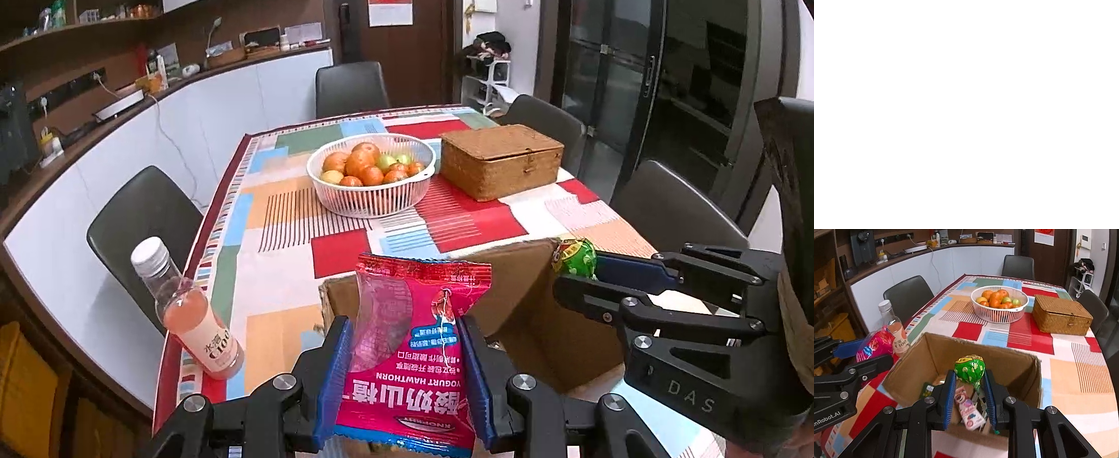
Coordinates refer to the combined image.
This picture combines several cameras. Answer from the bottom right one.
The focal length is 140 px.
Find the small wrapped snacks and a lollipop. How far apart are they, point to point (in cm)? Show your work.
Small wrapped snacks: pixel (969, 409), depth ≈ 25.8 cm
Lollipop: pixel (969, 369), depth ≈ 10.6 cm
Offset across the image ≈ 12.4 cm
Depth offset = 25.8 − 10.6 = 15.2 cm
Total distance = √(offset across the image² + depth offset²) = √(12.4² + 15.2²) = 19.6 cm
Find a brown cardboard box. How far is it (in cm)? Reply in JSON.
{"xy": [1015, 375], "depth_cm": 25.8}
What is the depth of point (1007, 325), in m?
0.54
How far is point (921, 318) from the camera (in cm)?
59.1
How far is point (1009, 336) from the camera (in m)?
0.48
